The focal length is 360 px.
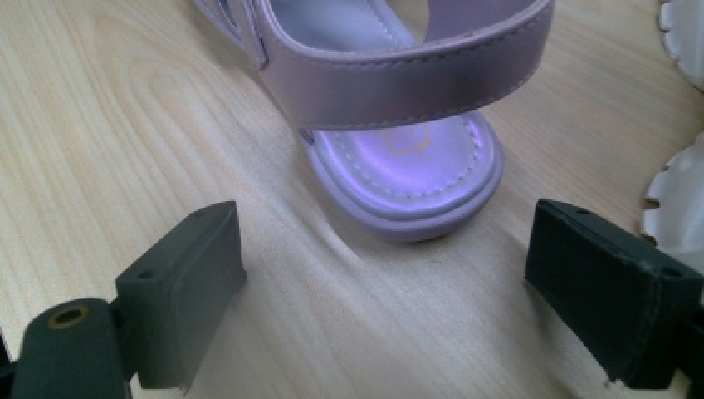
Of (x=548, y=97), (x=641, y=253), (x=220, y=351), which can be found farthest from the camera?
(x=548, y=97)

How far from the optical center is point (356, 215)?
98mm

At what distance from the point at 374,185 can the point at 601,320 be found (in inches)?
2.30

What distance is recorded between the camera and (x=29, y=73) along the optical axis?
14.4 centimetres

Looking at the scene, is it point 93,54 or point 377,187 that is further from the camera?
point 93,54

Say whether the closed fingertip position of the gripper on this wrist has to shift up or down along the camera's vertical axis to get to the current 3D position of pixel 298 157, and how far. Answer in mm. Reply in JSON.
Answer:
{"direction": "up", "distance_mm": 21}

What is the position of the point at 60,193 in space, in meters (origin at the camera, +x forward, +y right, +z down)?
(0.117, -0.095, -0.002)

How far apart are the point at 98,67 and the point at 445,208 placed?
147 mm

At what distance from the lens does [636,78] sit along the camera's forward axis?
136mm

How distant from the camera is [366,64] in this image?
64 mm

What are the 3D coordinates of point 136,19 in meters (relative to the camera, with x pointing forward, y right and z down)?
(0.159, -0.095, -0.080)

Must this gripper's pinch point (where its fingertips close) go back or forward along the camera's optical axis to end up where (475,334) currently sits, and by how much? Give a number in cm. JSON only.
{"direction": "back", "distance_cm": 1.9}

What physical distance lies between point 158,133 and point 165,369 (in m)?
0.092

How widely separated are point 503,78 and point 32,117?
16.1cm

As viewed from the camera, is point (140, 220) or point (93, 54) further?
point (93, 54)

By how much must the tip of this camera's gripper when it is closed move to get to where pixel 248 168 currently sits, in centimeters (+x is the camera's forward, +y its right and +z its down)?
(0.7, -4.3, -1.7)

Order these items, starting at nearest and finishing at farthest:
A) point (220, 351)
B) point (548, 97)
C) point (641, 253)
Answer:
point (641, 253) < point (220, 351) < point (548, 97)

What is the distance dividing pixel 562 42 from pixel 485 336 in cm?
12.4

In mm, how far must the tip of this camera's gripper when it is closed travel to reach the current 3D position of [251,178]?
44

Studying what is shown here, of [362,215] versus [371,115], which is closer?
[371,115]

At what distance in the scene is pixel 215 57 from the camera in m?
0.146

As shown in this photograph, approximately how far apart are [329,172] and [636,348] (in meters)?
0.076

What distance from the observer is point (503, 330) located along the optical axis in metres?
0.094

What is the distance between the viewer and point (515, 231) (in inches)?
4.22

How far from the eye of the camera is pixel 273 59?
0.078 metres

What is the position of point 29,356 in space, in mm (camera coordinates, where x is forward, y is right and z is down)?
(49, -44, 22)

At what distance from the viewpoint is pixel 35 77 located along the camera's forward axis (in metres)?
0.142
